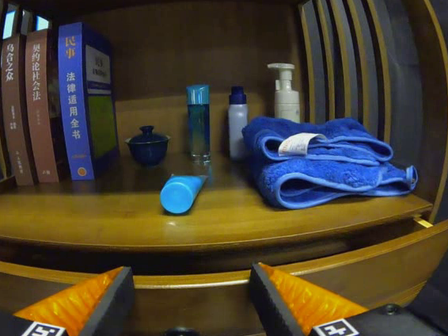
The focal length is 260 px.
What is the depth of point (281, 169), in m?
0.227
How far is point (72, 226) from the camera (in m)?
0.213
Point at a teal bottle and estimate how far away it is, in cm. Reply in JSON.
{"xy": [199, 122], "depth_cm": 41.3}
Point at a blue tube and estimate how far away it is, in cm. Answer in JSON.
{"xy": [182, 192], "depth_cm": 22.7}
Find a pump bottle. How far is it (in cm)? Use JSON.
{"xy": [286, 93], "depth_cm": 40.9}
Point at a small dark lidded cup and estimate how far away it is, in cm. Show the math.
Pixel: (149, 145)
Opposite edges: (133, 136), (164, 159)
Span in pixels = √((164 − 133)² + (159 − 136)²) = 39 px
True span ≈ 6.6 cm
Distance from the camera = focal length × true span ÷ span in pixels = 260 × 6.6 ÷ 39 = 44.0 cm
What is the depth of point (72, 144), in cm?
36.1
